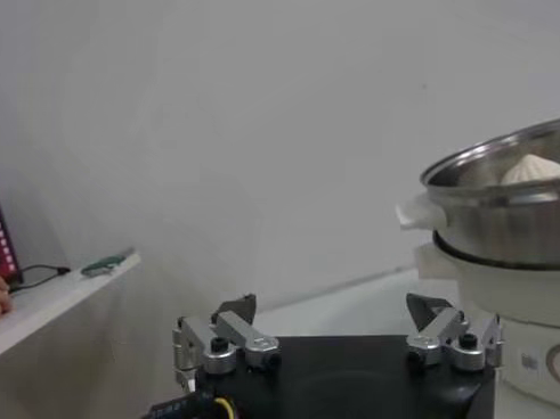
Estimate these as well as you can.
- Please tell me the depth of the spot at pixel x=356, y=330 as seen from the camera. (in centimeters)
= 58.5
- what depth is the spot at pixel x=400, y=319 at
(in centimeters)
= 56.7
- What distance is there between the spot at pixel x=403, y=117 and the spot at pixel x=71, y=130? (in centimeters)
= 63.5
- dist the spot at pixel x=506, y=97 to the spot at pixel x=400, y=319? (in centimeters)
= 43.2
- For my depth test, please say which of the spot at pixel x=506, y=97 and the spot at pixel x=124, y=90 is the farther object.
= spot at pixel x=124, y=90
